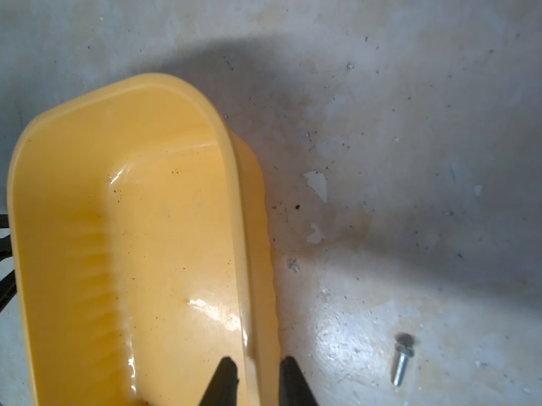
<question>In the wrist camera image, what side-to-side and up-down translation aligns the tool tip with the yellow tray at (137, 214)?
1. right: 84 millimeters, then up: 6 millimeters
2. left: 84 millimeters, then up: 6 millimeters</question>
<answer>2.</answer>
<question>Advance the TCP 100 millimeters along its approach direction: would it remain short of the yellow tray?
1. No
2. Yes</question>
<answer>2.</answer>
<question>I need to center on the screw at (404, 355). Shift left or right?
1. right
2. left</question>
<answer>1.</answer>
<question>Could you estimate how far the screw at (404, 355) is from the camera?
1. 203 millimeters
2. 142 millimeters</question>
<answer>2.</answer>
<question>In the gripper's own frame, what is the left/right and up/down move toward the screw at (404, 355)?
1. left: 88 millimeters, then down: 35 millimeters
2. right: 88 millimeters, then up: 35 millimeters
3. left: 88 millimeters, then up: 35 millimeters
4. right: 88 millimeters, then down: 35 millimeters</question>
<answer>4.</answer>
